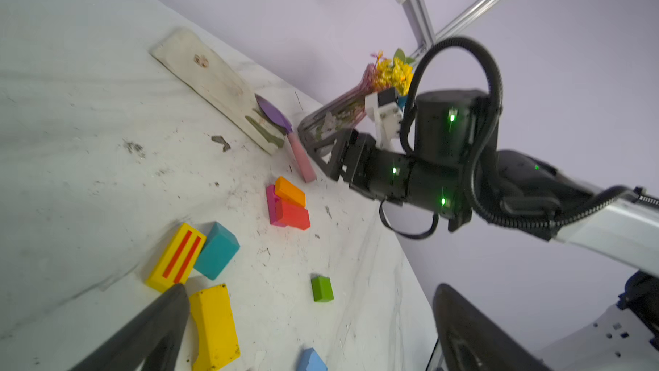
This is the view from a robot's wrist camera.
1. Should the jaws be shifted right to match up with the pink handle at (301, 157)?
No
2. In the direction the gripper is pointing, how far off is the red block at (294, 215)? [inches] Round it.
Still 9 inches.
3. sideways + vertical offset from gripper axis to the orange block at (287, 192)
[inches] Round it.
Go 1 inch left and 5 inches down.
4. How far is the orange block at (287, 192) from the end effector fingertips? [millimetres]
roughly 293 millimetres
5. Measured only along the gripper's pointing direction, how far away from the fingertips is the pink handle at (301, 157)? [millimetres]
I'd say 382 millimetres.
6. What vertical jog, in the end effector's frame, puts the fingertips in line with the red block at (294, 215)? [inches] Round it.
You'd move 6 inches down.
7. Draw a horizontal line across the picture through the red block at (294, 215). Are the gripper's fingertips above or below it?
In the picture, the gripper's fingertips are below the red block at (294, 215).
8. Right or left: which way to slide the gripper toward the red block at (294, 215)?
From what I can see, left.
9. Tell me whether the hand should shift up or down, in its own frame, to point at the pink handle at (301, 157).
Move down.
